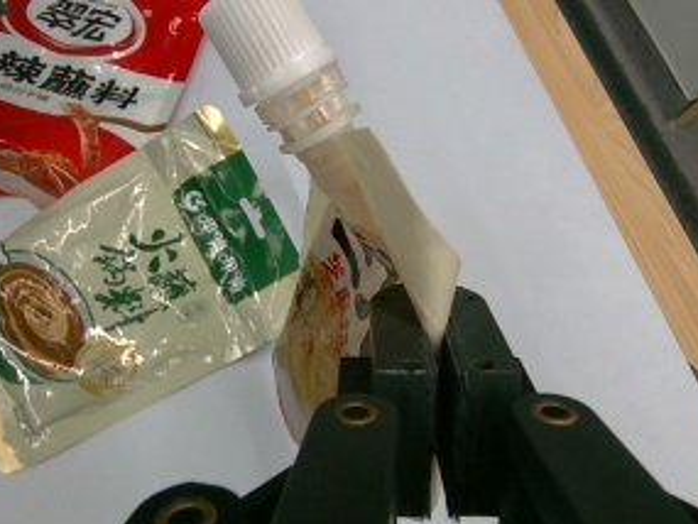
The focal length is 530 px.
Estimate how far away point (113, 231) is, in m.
0.28
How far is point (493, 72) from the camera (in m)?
0.43
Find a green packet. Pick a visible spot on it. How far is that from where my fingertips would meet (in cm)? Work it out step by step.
Where the fingertips would meet: pixel (418, 324), depth ≈ 11.2 cm
Green packet: pixel (131, 292), depth ≈ 28.2 cm
Forward = object depth - fingertip depth = 28.2 - 11.2 = 17.0 cm
Right of the fingertips ≈ -13.9 cm
Down from the fingertips ≈ -0.7 cm
Total distance = √(forward² + right² + down²) = √(17.0² + (-13.9)² + (-0.7)²) = 22.0 cm
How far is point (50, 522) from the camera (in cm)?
25.0
